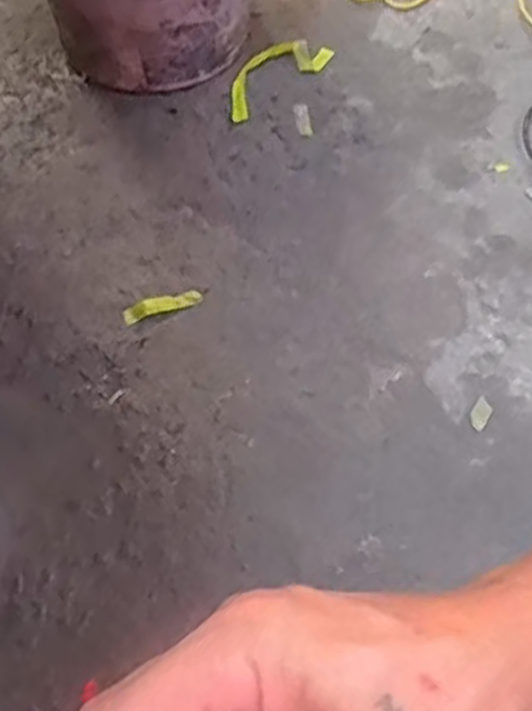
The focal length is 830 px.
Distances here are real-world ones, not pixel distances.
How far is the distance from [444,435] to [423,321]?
5.39 inches

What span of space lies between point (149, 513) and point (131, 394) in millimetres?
132

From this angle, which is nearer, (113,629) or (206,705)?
(206,705)

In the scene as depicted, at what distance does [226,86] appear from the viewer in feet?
3.543

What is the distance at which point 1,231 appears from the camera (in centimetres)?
95.4

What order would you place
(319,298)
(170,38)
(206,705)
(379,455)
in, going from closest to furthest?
1. (206,705)
2. (379,455)
3. (319,298)
4. (170,38)

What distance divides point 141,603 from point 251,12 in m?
0.772

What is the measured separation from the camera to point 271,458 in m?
0.798

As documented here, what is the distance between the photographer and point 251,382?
84.5cm

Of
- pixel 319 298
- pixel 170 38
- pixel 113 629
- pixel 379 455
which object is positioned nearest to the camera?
pixel 113 629

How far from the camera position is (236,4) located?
1036mm

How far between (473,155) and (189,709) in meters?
0.900

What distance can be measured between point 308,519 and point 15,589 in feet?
0.889

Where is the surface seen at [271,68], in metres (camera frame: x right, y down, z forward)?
(0.007, -0.368, 1.084)

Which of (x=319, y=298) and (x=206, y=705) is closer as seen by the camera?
(x=206, y=705)

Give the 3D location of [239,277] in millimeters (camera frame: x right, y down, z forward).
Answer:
(-28, -85, 918)

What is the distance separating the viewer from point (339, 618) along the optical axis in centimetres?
21.4

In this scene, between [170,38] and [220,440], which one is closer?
[220,440]

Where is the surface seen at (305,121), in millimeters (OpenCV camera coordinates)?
(50, -290, 1043)

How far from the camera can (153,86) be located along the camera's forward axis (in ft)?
3.477

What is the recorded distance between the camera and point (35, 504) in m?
0.785

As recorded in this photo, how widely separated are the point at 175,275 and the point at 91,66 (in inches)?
12.96

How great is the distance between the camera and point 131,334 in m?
0.882
